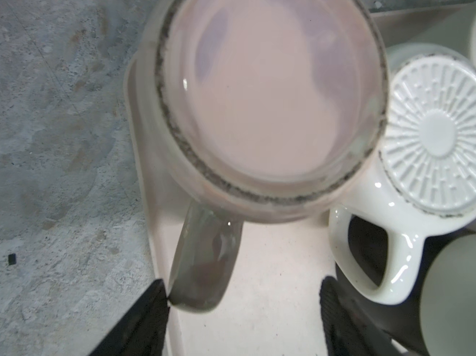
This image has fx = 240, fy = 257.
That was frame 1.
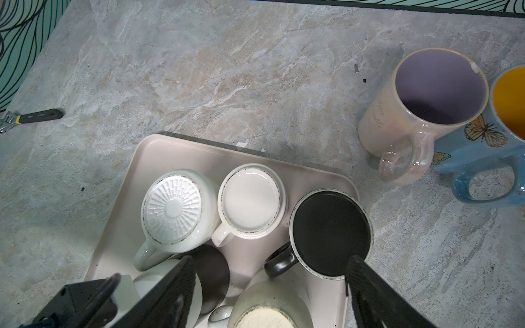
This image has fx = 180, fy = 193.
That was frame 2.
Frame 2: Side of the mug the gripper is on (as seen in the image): left
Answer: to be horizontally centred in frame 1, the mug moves left.
